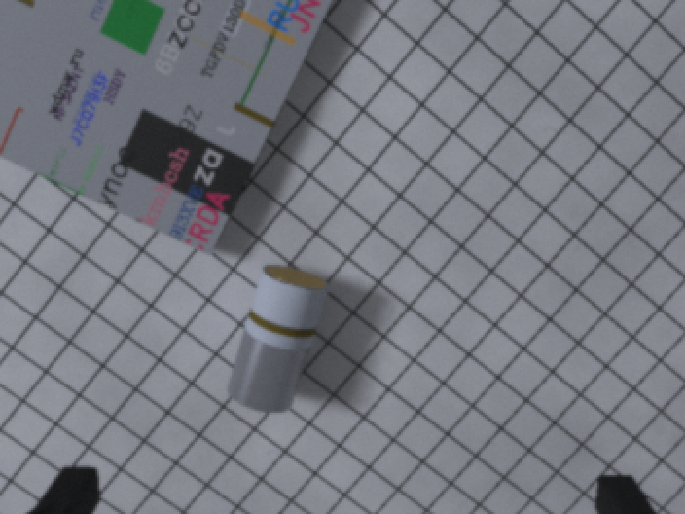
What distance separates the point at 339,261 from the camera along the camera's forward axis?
11.08 inches

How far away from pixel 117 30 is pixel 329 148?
0.282ft

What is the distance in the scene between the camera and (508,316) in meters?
0.287

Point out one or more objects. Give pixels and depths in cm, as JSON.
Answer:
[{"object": "battery", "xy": [277, 339], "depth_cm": 26.1}, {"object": "book", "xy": [109, 14], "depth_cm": 25.1}]

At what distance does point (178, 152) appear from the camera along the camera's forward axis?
262mm

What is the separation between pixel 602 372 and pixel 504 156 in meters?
0.099

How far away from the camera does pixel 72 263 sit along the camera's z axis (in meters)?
0.281

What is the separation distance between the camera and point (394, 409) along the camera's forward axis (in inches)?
11.63

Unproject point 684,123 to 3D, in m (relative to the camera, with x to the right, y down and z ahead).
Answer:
(0.132, -0.052, 0.271)

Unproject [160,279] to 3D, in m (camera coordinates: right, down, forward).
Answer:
(-0.071, 0.009, 0.282)

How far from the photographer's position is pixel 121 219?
0.277m

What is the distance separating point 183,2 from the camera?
250 mm

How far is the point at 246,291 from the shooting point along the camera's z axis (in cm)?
28.4
